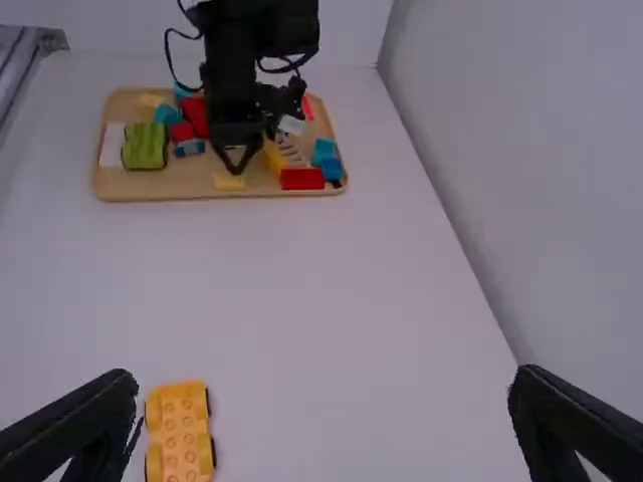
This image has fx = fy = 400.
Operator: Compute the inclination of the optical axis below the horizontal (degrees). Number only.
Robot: 51
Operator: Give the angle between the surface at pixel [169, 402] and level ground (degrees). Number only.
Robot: 4
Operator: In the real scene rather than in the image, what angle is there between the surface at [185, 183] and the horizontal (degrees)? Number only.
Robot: 0
